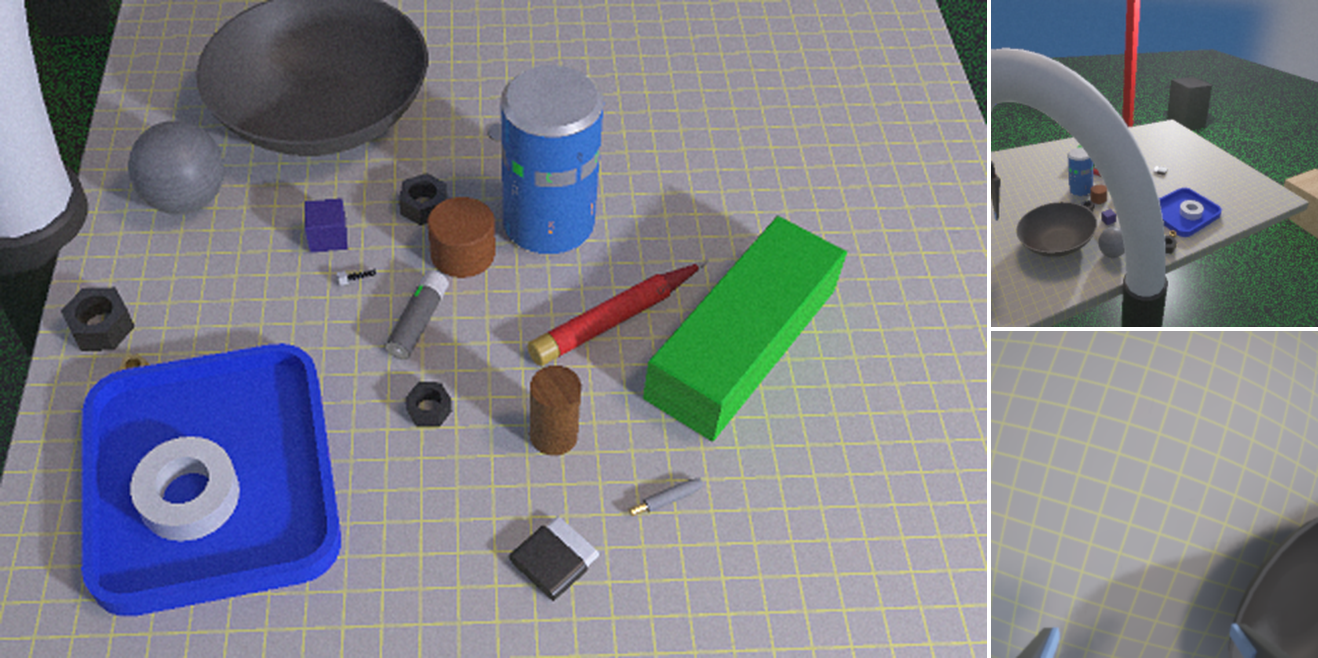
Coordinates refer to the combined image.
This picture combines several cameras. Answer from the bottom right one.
how far apart the surface at column 1137, row 615 and the surface at column 1271, row 381
(A) 302mm (B) 146mm (C) 210mm
C
How far is the surface at column 1237, row 593 from where the picture was taken?
(A) 120mm (B) 201mm
B
What distance separates the surface at column 1006, row 469 from the camera?
(A) 176mm (B) 105mm
A
What's the distance from my viewpoint to the surface at column 1082, row 476?
(A) 91mm (B) 367mm (C) 182mm (D) 738mm
C
What's the camera's distance to the surface at column 1243, row 472?
(A) 195mm (B) 383mm (C) 1476mm (D) 752mm
A
How far does the surface at column 1137, row 615 lie from the point of view of this shot?
(A) 693mm (B) 193mm (C) 102mm (D) 365mm
B
What depth would a depth sensor at the camera report for the surface at column 1271, row 381?
(A) 125mm (B) 462mm (C) 194mm (D) 299mm
C
